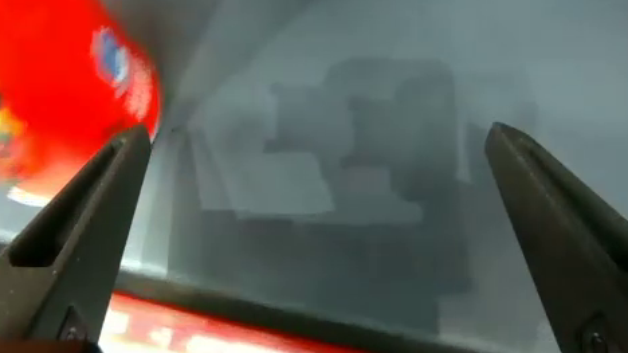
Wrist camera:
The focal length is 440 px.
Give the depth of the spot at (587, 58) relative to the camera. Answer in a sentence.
The spot at (587, 58) has a depth from the camera of 170 millimeters.
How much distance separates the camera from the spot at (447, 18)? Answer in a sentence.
The depth of the spot at (447, 18) is 170 millimeters.
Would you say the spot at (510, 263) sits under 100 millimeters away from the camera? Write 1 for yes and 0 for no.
0
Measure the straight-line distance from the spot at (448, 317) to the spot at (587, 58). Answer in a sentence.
The distance from the spot at (448, 317) to the spot at (587, 58) is 111 millimeters.
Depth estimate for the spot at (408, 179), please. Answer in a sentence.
Along the camera's viewing axis, the spot at (408, 179) is 153 millimeters out.
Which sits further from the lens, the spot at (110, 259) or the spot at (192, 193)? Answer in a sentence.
Comparing the spot at (110, 259) and the spot at (192, 193), the more distant object is the spot at (192, 193).
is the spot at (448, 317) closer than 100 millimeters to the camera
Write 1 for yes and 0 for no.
0
